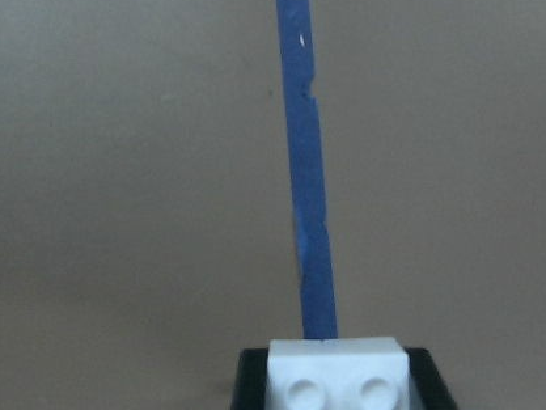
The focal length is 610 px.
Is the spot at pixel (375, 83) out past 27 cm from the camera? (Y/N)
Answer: N.
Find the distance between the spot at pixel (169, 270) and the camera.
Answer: 17.6 cm.
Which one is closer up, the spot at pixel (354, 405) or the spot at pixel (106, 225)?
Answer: The spot at pixel (354, 405).
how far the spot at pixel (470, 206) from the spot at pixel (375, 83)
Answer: 4.6 cm.
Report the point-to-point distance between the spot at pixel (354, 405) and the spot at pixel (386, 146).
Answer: 7.6 cm.
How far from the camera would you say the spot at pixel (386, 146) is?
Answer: 17.9 cm.
